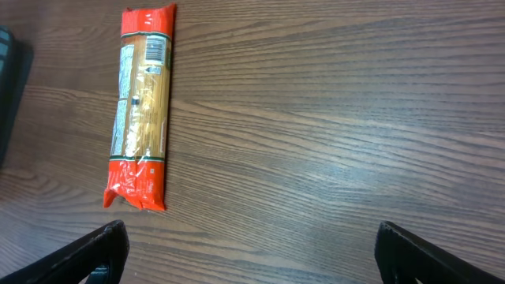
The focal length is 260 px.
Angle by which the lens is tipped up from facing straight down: 23°
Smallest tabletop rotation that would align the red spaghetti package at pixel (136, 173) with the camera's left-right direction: 88°
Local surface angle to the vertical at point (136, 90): 61°
